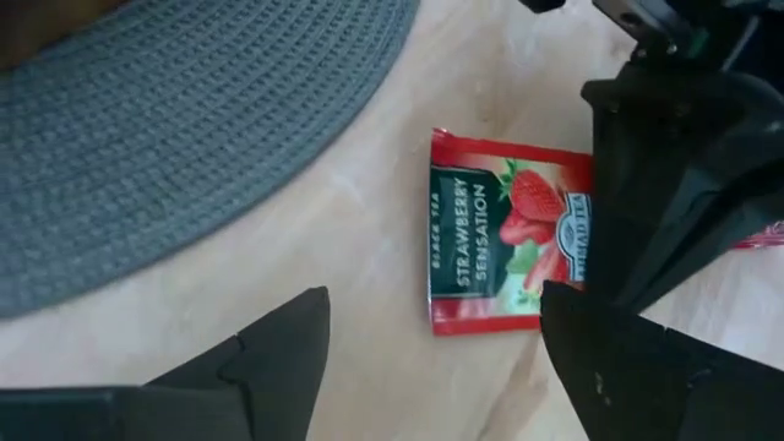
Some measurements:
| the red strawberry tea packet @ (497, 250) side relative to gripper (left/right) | Right |
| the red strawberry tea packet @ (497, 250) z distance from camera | 0.136 m |
